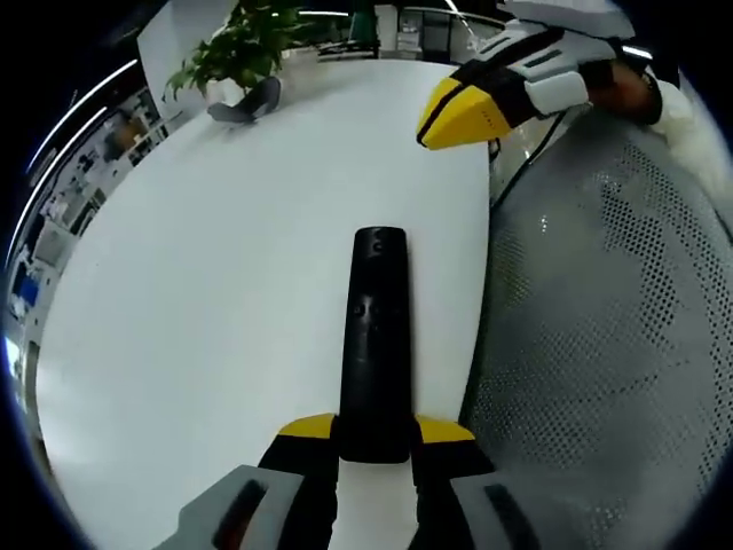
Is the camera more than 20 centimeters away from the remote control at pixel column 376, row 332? No.
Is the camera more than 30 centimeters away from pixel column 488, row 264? No.
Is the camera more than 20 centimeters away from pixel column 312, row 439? No.
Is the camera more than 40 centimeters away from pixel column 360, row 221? No.
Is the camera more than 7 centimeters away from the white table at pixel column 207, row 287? Yes.
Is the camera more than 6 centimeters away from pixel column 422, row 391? Yes.
